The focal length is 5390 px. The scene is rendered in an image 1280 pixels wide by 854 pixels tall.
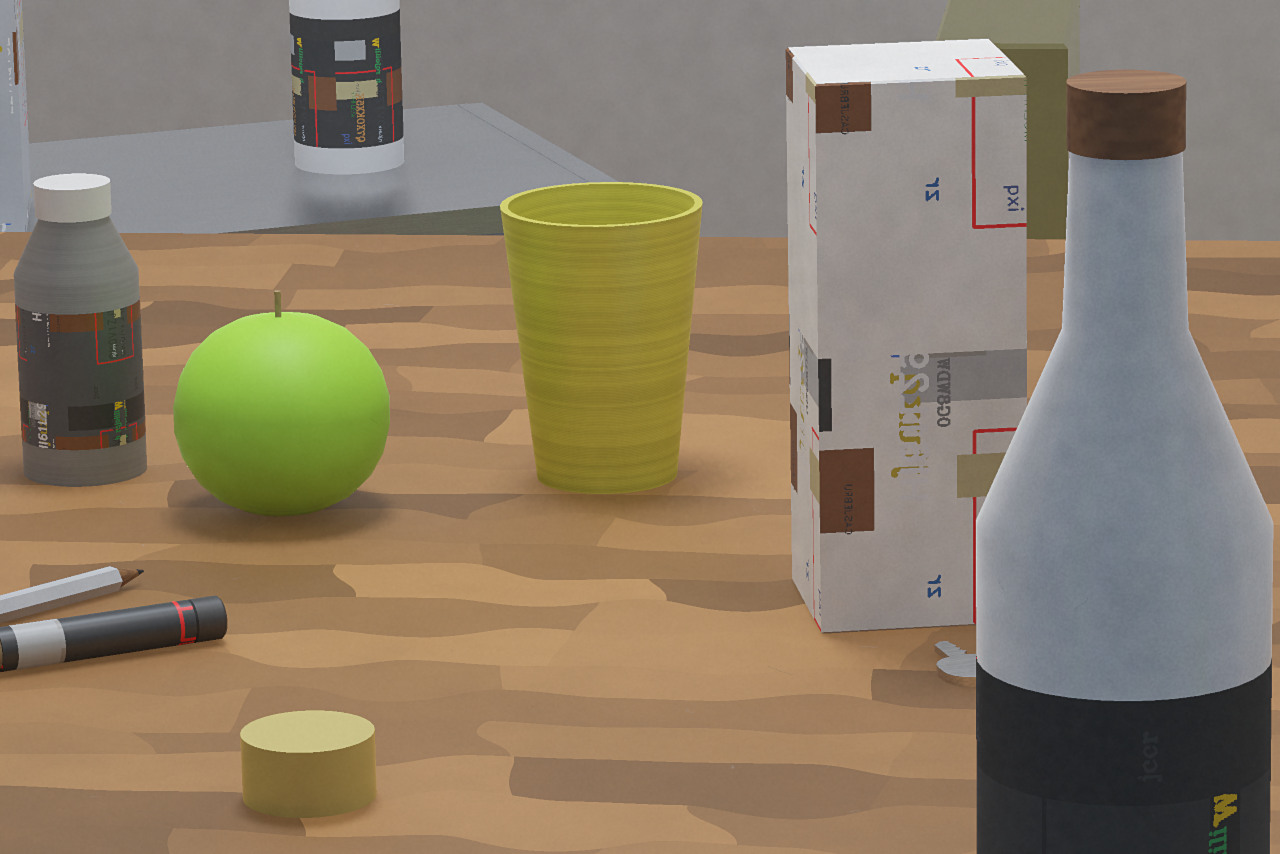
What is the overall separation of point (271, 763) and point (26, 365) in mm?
428

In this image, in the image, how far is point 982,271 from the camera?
1.892 m

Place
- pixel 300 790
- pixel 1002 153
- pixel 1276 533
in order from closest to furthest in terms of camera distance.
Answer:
pixel 300 790 < pixel 1002 153 < pixel 1276 533

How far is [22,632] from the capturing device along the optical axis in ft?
6.203

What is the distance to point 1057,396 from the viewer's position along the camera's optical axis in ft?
4.464

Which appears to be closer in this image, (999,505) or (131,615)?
(999,505)

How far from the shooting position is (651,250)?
6.795 feet

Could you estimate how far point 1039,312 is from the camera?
2.373 metres

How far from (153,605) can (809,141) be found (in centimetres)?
28.5

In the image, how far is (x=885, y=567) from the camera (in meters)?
1.915

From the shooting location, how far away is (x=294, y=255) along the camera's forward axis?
2.507 metres

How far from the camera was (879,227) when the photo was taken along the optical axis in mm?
1883

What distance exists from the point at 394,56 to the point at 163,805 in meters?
1.349

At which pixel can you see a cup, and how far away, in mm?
(604, 328), 2077 mm

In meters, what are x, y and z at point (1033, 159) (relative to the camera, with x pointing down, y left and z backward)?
(-0.228, -0.335, -4.588)

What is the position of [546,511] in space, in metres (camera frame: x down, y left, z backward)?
(0.033, 0.036, -2.080)

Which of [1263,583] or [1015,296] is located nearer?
[1263,583]

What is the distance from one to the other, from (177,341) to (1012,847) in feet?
3.365
